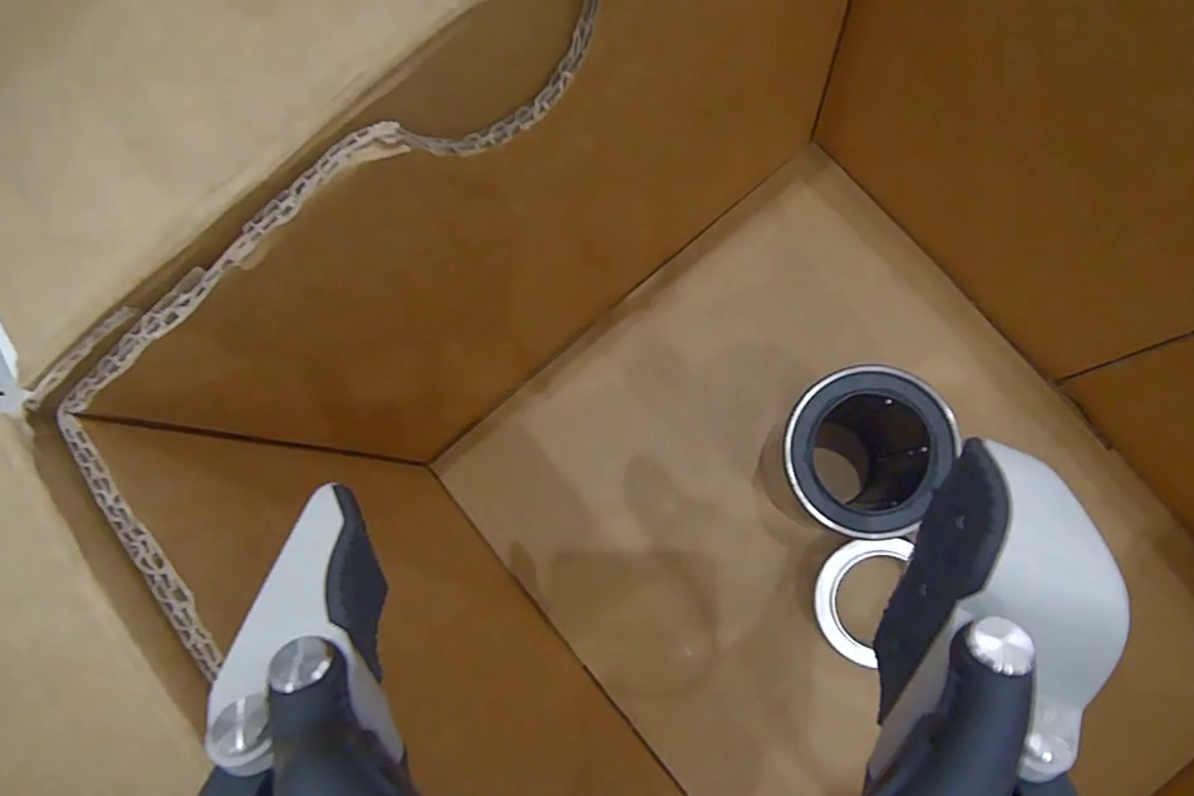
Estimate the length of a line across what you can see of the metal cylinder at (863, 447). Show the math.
Real size ≈ 5.0 cm
Opposite edges: (818, 523), (907, 374)
Size in the image = √((907 - 818)² + (523 - 374)²) = 174 px
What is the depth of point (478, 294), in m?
0.18
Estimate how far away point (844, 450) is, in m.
0.23
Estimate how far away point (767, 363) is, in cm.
24.8
